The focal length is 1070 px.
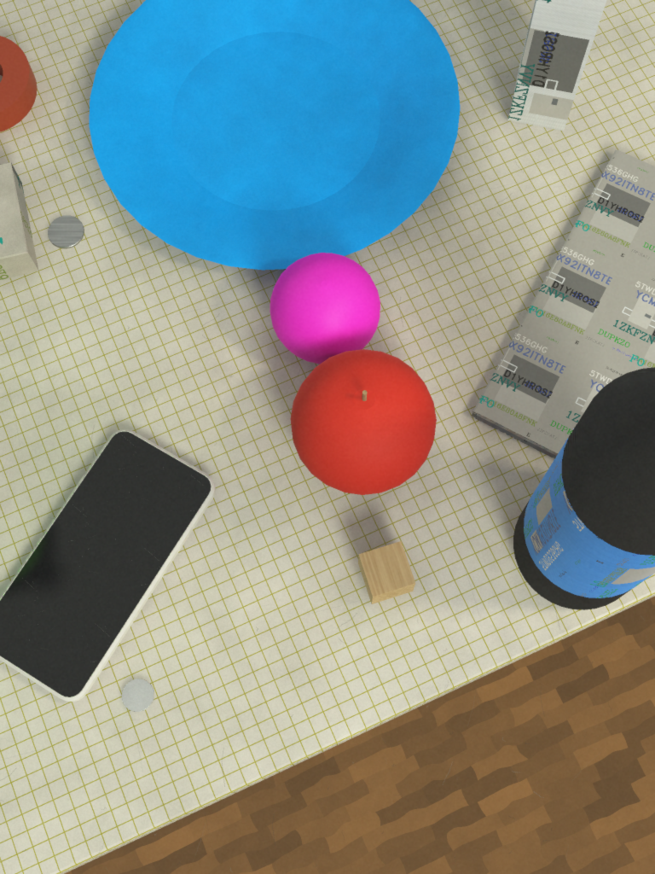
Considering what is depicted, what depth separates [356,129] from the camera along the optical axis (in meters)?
0.720

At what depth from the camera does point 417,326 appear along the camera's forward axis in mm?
678

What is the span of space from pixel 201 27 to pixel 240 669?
0.437m

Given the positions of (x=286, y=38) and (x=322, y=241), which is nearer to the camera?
(x=322, y=241)

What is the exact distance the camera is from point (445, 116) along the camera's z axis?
705 mm

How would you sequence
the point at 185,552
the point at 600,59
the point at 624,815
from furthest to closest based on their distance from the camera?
the point at 624,815, the point at 600,59, the point at 185,552

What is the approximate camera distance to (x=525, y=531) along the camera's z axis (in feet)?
1.932

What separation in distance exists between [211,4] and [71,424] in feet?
1.028

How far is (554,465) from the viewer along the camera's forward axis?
51.5 centimetres

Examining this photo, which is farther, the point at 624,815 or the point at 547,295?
the point at 624,815

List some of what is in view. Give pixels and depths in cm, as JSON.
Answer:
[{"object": "ball", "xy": [324, 306], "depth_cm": 61.3}, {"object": "plate", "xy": [274, 124], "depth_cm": 72.2}]

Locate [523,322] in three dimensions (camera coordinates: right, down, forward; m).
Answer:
(0.122, -0.071, 0.667)

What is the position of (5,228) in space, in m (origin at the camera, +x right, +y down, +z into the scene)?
(-0.203, -0.132, 0.675)

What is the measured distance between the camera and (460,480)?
646mm

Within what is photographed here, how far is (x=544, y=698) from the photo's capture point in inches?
56.22

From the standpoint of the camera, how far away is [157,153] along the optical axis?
71.2 centimetres

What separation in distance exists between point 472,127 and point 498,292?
0.123 m

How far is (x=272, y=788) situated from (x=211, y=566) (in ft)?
2.808
